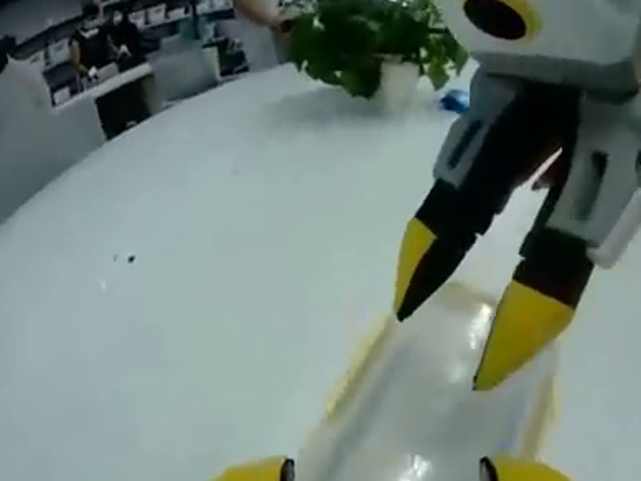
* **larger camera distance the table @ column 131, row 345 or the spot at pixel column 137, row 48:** spot at pixel column 137, row 48
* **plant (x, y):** column 374, row 33
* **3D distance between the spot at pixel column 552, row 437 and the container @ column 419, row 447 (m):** 0.10
